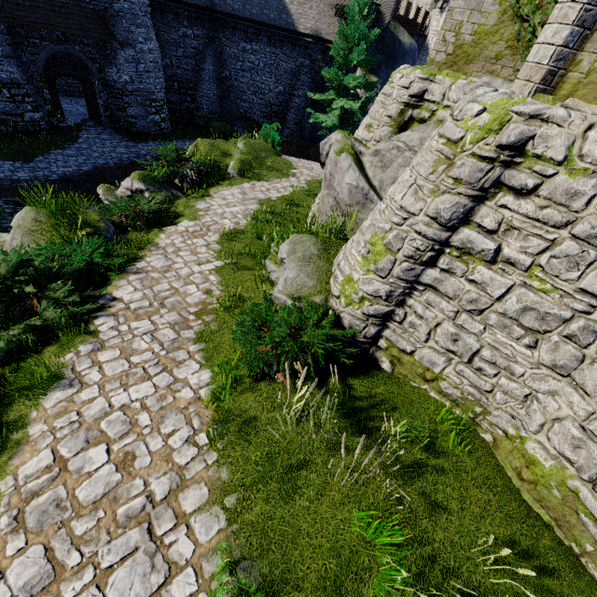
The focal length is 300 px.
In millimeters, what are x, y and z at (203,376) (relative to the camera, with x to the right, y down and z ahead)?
(-1570, 1291, 4949)

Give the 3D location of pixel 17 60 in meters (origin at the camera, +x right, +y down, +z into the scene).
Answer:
(-16.34, -13.85, 17.34)

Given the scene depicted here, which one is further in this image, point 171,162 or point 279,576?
point 171,162

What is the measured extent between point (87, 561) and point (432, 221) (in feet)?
19.2

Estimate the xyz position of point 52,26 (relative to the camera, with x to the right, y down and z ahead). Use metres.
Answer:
(-14.04, -15.53, 17.05)

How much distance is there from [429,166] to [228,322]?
181 inches

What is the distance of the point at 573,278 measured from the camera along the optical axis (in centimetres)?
387

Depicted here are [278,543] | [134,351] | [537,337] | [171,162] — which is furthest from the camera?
[171,162]

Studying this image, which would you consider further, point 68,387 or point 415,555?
point 68,387

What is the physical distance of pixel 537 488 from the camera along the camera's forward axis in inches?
169

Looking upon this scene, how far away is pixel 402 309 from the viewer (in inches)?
212

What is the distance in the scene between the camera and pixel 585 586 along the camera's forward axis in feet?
12.0

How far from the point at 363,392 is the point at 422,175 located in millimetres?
3602

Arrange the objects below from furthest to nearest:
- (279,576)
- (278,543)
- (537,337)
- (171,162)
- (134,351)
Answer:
(171,162), (134,351), (537,337), (278,543), (279,576)

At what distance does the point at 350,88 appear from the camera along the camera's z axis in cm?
1931

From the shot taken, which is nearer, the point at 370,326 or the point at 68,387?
the point at 68,387

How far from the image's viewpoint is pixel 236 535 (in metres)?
3.36

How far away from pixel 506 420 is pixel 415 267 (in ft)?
9.21

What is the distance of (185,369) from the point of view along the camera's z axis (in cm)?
500

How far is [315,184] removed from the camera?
48.3 feet

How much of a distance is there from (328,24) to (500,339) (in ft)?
87.1

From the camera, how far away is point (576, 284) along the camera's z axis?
12.7ft

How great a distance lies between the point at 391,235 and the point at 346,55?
20.8 m
